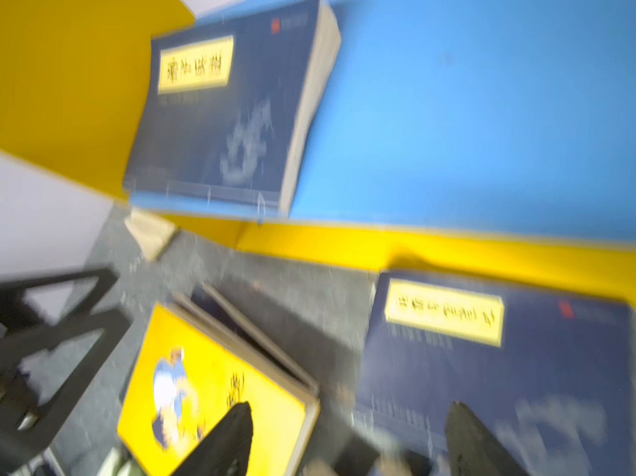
Query: Seen from the wrist camera, if the arm fetches the navy book at pixel x=519, y=351 and brings it back to the gripper's starting point, is the trip back a move to the left?
(a) yes (b) no
Result: (a)
Query: A hand reaching in from which edge of the photo is more likely to knock the yellow book at pixel x=199, y=369, left or right?
(a) right (b) left
Result: (b)
Query: Supposing the image were spun a quarter turn four times, would the navy book at pixel x=519, y=351 lie to the right or left of the yellow book at pixel x=199, y=369?
(a) left (b) right
Result: (b)
Query: Which word, right or left, makes 'the top book at pixel x=240, y=73 is not to the ___ of the gripper' false from the camera's view?
(a) left (b) right
Result: (a)
